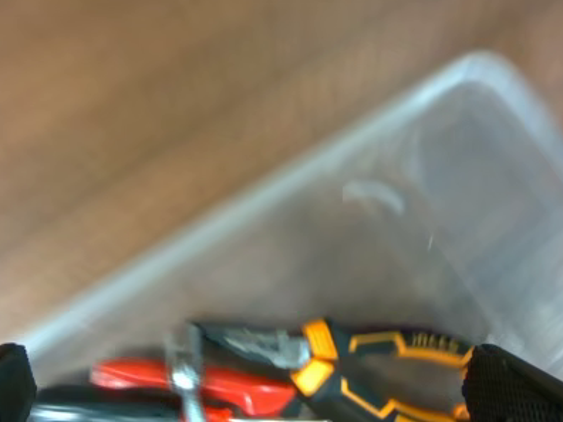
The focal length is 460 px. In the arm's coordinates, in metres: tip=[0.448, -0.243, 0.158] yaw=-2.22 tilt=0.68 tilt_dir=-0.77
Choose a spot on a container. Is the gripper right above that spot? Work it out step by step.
Container: pixel (445, 225)
Going straight down, the gripper lands at: (222, 331)
Error right in the image ≈ 0.131 m
Error up in the image ≈ 0.062 m
Image right, in the arm's axes = (cos(yaw), sin(yaw)) = (cos(-2.22), sin(-2.22)) = (-0.605, -0.797)
Image up, in the arm's axes = (-sin(yaw), cos(yaw)) = (0.797, -0.605)
Move = error right × image right + error up × image up = 0.131 × (-0.605, -0.797) + 0.062 × (0.797, -0.605) = (-0.030, -0.142) m
Target = tip + move = (0.448, -0.243) + (-0.030, -0.142) = (0.418, -0.385) m
Distance to move = √((-0.030)² + (-0.142)²) = 0.145 m
Lined up (within 0.02 m)? 0.145 ≥ 0.02, so no
